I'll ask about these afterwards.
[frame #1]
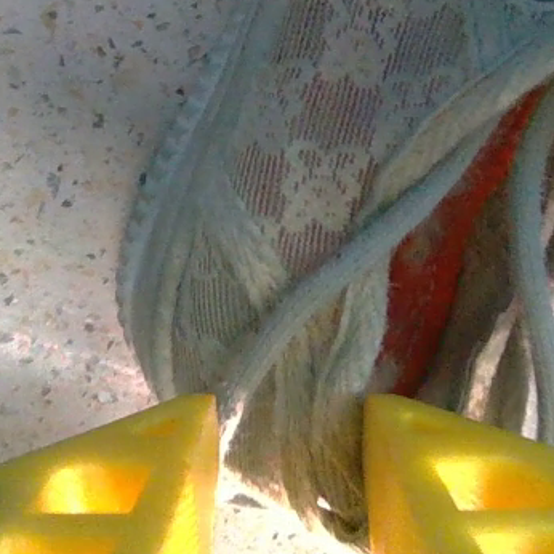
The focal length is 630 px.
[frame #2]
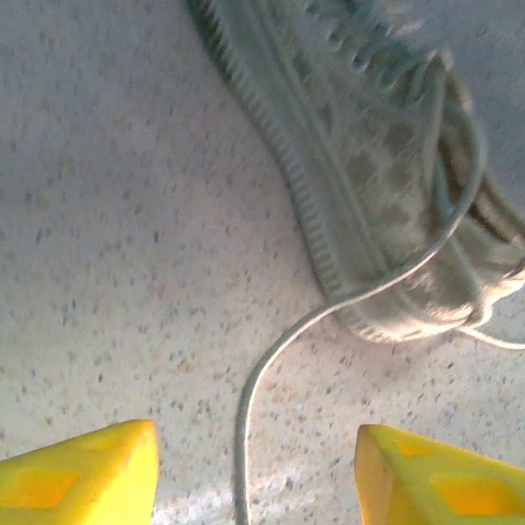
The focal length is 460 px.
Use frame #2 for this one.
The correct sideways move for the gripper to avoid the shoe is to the left.
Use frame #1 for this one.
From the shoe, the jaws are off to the left as seen in the photo.
